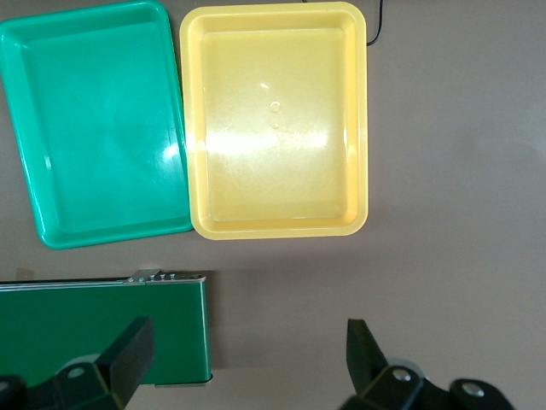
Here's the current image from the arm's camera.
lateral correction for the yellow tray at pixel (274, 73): right
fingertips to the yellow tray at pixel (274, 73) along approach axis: 36.1 centimetres
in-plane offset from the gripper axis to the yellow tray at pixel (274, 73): 1.3 centimetres to the right; 22.1 centimetres up
